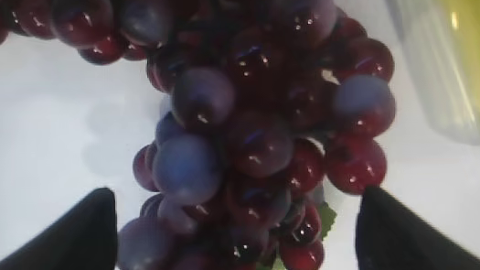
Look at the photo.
If I'm the end effector, what's the offset to the bottle near 446,15 from my fingertips, in cm? No need to be exact.
=> Right: 8 cm / up: 4 cm / forward: 7 cm.
gap between jaw tips and the grapes near 236,115, in cm? No need to be exact.
=> About 3 cm.
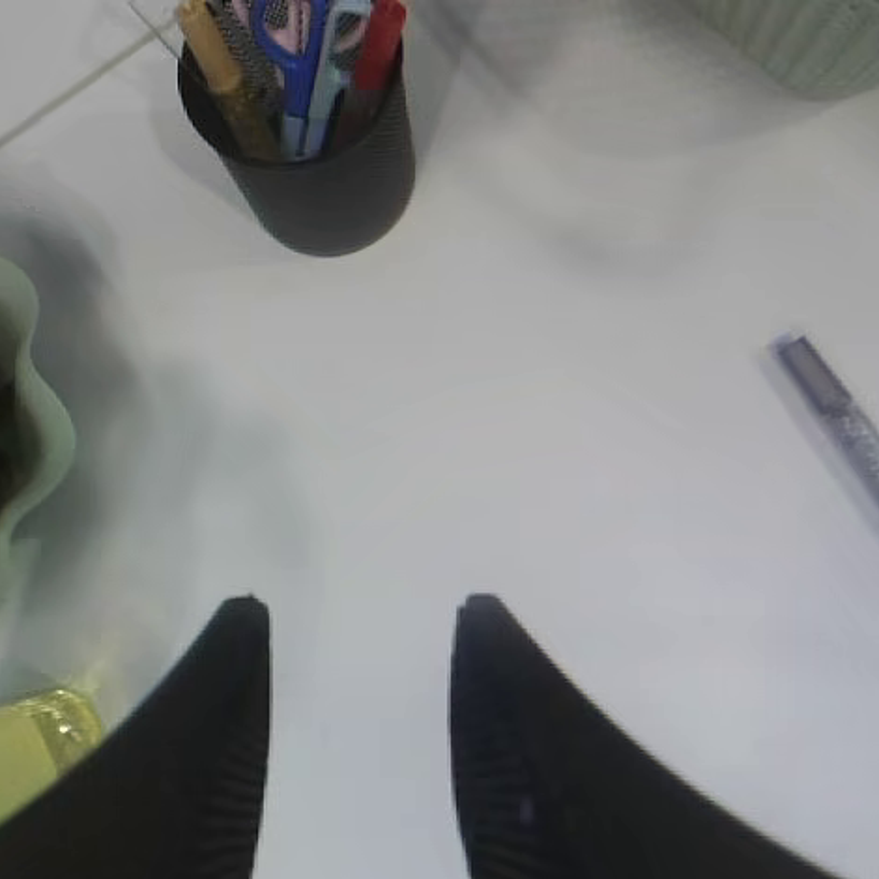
If I'm the end effector, what's the offset to the pen holder near 326,178 from my fingertips, in cm? No need to be exact.
=> Left: 1 cm / up: 3 cm / forward: 25 cm.
